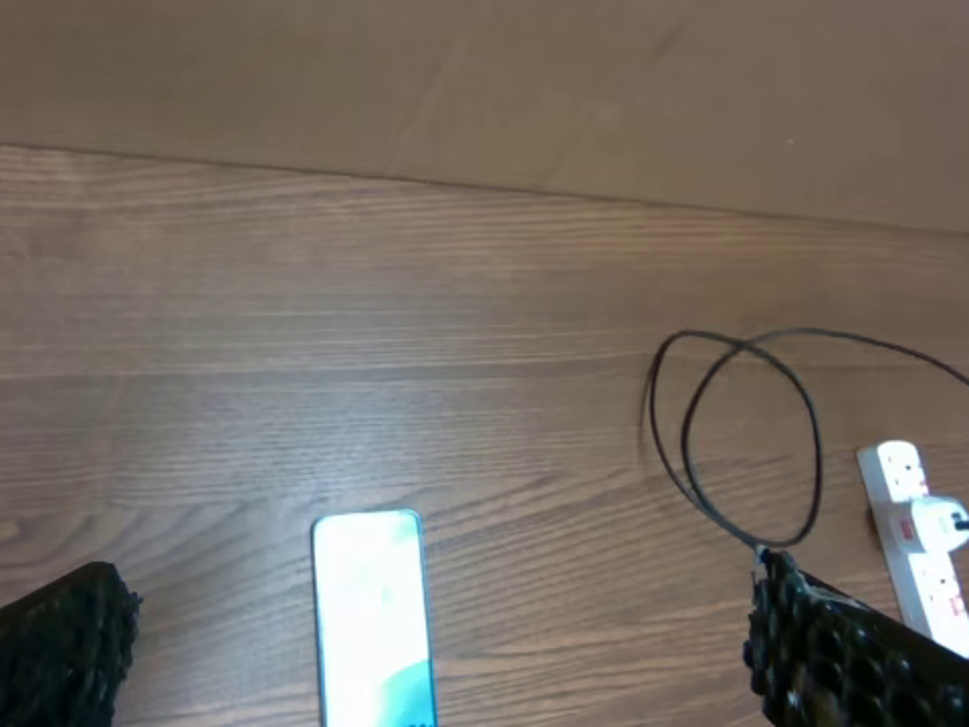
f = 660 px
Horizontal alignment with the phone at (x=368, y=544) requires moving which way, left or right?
Left
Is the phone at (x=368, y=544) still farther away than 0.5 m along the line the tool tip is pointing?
No
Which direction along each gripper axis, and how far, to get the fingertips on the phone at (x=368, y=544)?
Left 0.055 m, then down 0.242 m, then forward 0.285 m
